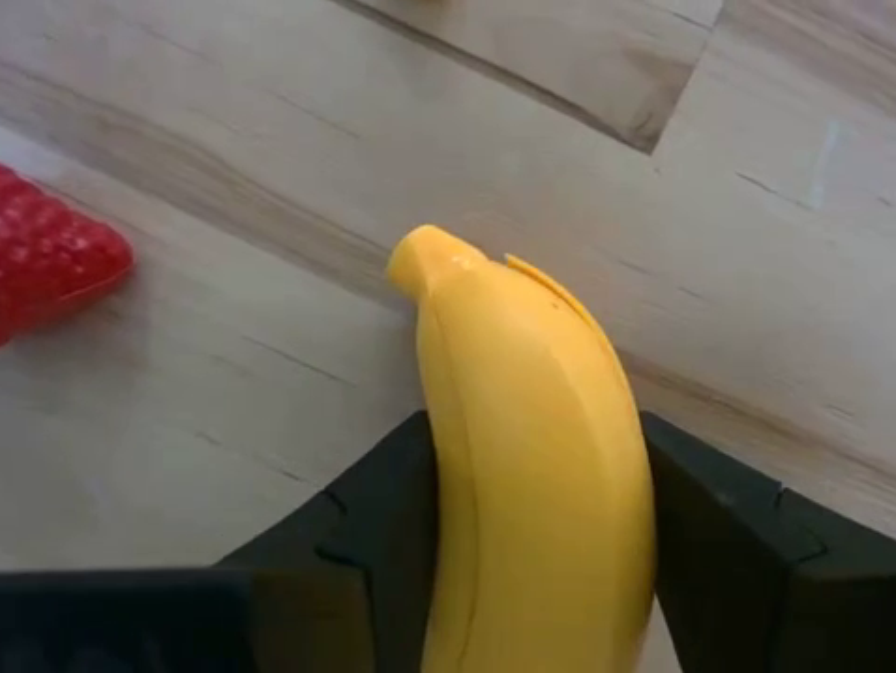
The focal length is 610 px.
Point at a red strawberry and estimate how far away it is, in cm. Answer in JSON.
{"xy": [8, 259], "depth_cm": 8.7}
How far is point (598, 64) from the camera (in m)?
0.106
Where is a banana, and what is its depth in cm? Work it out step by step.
Position in the image: (544, 570)
Edges: (438, 456), (641, 438)
Size in the image = √((641 − 438)² + (456 − 438)²) = 204 px
Physical size ≈ 2.8 cm
Depth = focal length × physical size / size in the image = 610 × 2.8 / 204 = 8.4 cm
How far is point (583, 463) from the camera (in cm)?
7.8
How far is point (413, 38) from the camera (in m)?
0.105
